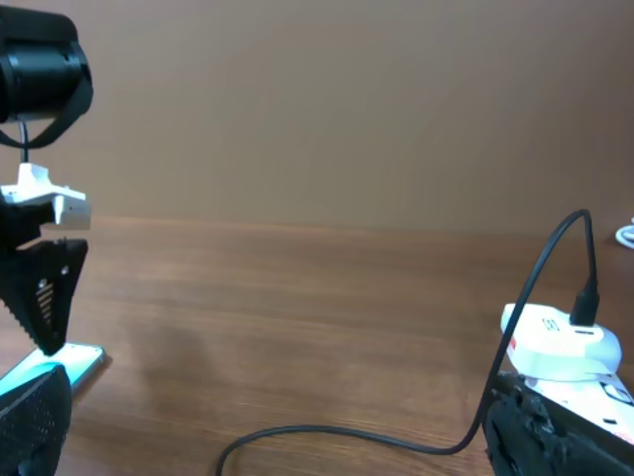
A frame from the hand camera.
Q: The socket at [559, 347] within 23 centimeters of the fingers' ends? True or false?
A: false
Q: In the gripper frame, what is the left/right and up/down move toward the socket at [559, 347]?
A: right 20.3 centimeters, then down 13.0 centimeters
